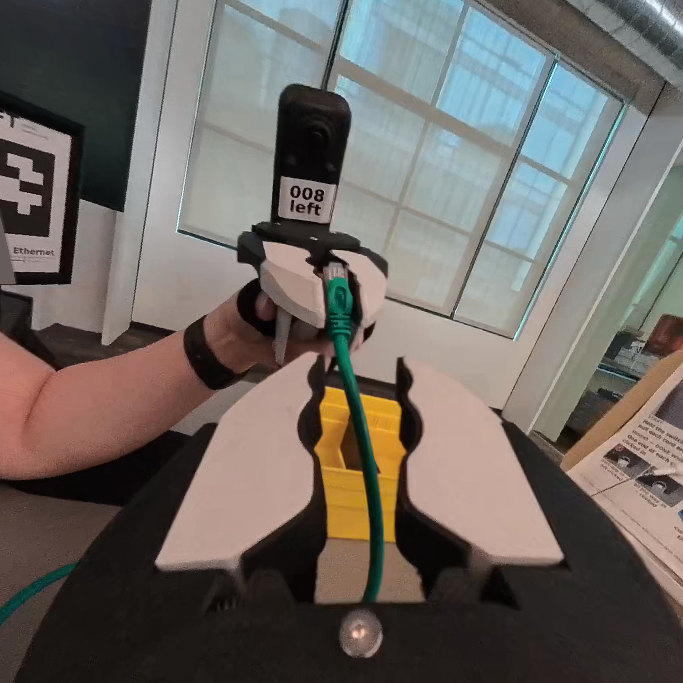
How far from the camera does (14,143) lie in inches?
27.08

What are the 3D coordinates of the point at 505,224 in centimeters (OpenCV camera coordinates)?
(141.3, -96.7, 314.5)

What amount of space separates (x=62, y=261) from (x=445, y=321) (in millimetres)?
2824

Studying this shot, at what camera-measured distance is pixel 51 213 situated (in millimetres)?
775

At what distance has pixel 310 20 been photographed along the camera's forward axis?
256.7cm

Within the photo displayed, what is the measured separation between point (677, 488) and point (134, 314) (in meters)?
3.046

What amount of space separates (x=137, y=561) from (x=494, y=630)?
0.192ft

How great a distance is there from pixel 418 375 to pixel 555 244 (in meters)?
3.786

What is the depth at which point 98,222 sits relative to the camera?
2413mm

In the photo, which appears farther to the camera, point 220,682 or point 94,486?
point 94,486

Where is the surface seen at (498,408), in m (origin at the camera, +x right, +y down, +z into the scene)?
(1.608, 0.698, 3.557)

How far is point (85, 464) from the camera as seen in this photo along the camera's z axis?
358mm

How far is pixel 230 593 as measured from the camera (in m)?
0.061

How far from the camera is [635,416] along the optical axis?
0.389 m

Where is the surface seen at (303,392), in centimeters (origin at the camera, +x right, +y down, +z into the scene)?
(-1.0, 1.5, 10.6)

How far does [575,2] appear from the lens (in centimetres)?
217.2

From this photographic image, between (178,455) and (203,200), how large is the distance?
2.950 metres

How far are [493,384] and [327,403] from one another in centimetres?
330.5

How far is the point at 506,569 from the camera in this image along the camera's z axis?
0.185 ft
